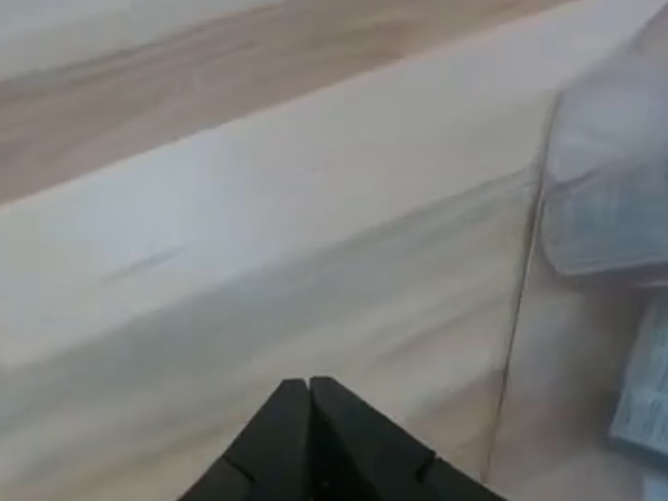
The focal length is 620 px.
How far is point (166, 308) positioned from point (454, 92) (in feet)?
0.364

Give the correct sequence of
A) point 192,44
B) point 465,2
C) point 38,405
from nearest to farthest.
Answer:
point 38,405 < point 192,44 < point 465,2

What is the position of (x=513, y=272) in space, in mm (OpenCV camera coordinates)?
(55, 7, 199)

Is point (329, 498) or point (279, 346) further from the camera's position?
point (279, 346)

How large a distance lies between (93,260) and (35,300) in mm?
20

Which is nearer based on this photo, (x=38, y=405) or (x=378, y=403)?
(x=38, y=405)

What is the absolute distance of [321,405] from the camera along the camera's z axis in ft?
0.289

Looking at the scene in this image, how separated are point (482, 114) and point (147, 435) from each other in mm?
141

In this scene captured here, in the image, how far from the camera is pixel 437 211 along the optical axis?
0.640 ft

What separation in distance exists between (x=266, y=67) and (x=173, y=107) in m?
0.031

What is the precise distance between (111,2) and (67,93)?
0.030 metres

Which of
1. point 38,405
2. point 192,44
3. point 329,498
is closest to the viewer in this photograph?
point 329,498

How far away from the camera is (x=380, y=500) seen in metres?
0.064

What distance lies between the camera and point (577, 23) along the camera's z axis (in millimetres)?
212

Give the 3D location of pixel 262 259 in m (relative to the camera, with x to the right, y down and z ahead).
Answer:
(-0.021, 0.003, 0.181)

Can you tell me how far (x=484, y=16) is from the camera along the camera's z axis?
205 mm

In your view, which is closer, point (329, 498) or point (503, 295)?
point (329, 498)

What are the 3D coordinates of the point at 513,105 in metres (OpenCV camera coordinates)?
(0.055, -0.045, 0.204)

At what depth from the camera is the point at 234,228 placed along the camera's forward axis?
18.0 centimetres

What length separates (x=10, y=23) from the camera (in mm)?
170

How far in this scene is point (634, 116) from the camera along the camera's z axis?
0.702ft

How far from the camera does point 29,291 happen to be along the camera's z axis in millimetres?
164

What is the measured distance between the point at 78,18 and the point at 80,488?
0.446 feet
